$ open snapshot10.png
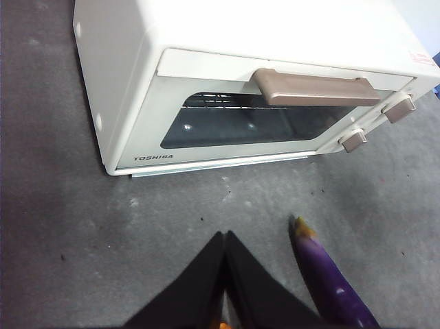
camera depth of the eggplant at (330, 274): 36.4 cm
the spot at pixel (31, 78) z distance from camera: 35.3 cm
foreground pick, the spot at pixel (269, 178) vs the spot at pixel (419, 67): The spot at pixel (419, 67)
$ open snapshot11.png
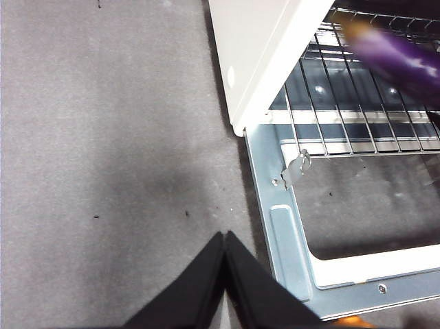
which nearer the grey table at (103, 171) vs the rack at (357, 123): The grey table
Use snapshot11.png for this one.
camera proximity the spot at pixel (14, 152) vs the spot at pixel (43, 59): The spot at pixel (14, 152)
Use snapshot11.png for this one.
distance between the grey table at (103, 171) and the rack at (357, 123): 25.6 cm
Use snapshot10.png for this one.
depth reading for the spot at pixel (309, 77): 25.1 cm
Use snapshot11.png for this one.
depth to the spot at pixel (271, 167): 27.0 cm
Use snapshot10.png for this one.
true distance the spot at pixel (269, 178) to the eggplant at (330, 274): 14.9 cm
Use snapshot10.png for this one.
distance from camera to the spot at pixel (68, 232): 29.4 cm
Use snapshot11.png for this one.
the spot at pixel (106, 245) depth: 24.9 cm
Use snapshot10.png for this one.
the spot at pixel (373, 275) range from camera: 44.9 cm
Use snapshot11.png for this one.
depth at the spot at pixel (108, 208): 26.1 cm
